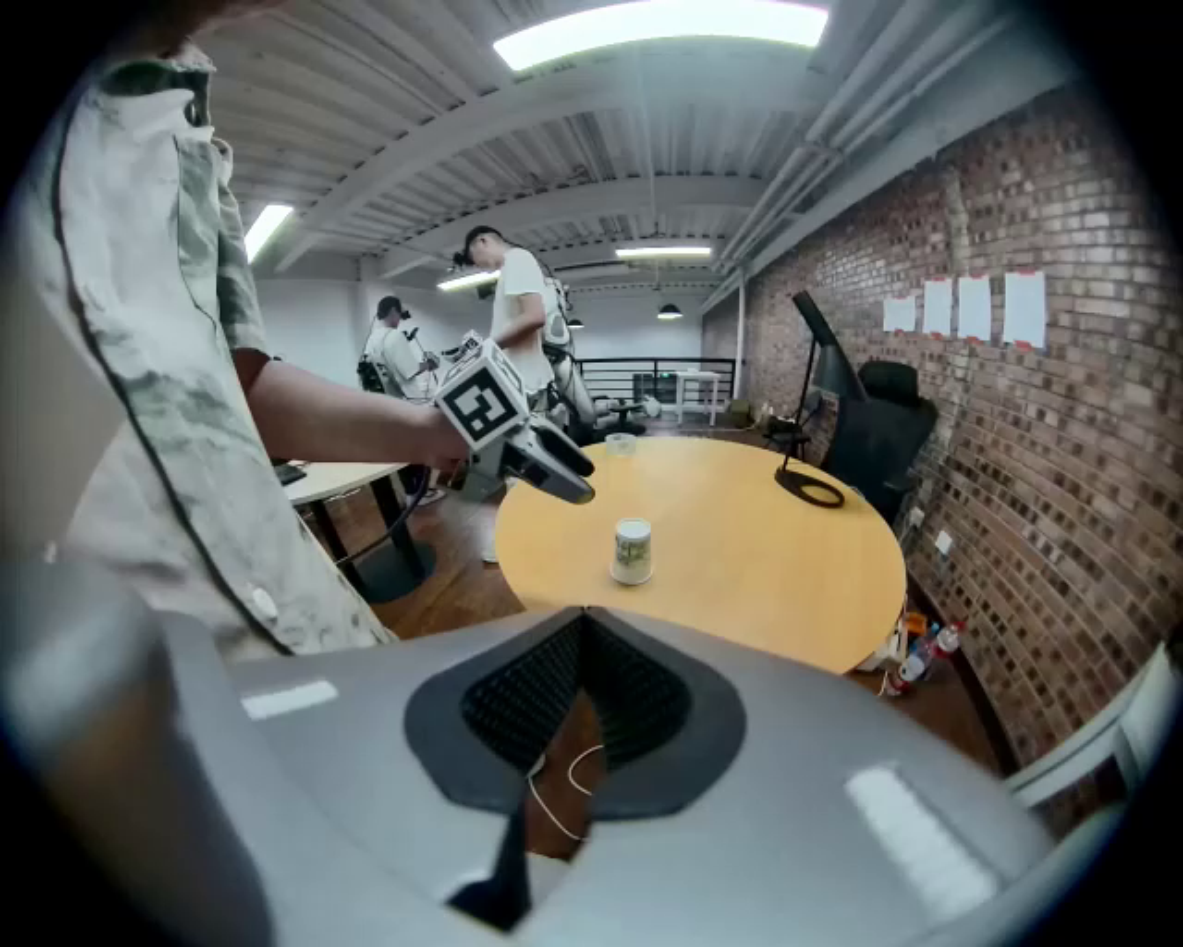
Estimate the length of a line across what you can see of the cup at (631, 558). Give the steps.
True size ≈ 10.6 cm
Edge pixels: (631, 518), (631, 585)
Size in pixels = 585 − 518 = 67 px
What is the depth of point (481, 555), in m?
1.536
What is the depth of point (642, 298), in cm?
471.7
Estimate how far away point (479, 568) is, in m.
1.442
